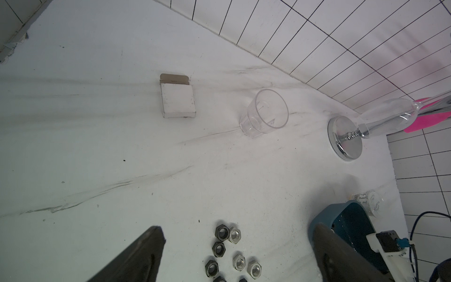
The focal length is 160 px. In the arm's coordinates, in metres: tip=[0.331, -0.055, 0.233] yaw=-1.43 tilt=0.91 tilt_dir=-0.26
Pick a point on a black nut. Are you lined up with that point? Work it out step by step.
Black nut: pixel (221, 233)
Spot straight below the gripper: (176, 212)
Gap right in the picture ≈ 0.086 m
Gap up in the picture ≈ -0.037 m
Picture right, in the arm's axes = (cos(yaw), sin(yaw)) = (cos(-1.43), sin(-1.43)) = (0.140, -0.990)
Picture up, in the arm's axes = (-sin(yaw), cos(yaw)) = (0.990, 0.140)
Move = gap right · picture right + gap up · picture up = 0.086 · (0.140, -0.990) + (-0.037) · (0.990, 0.140) = (-0.025, -0.090) m
Goal = tip + move = (0.331, -0.055) + (-0.025, -0.090) = (0.306, -0.145) m
Distance to move = √((-0.025)² + (-0.090)²) = 0.093 m
Lined up (within 0.02 m)? 0.093 ≥ 0.02, so no
